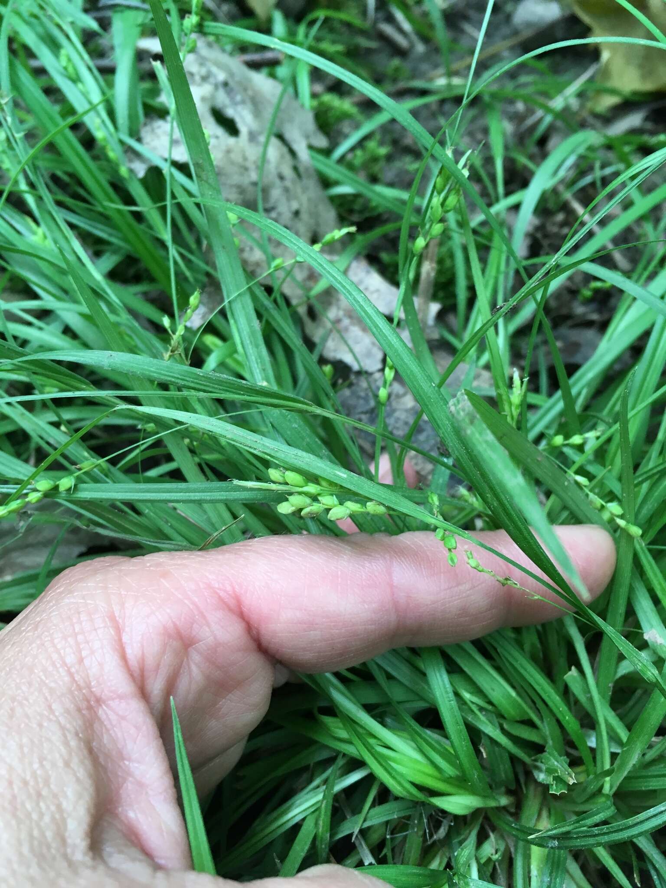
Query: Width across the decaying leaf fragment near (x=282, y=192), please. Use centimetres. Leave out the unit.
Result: 5.1
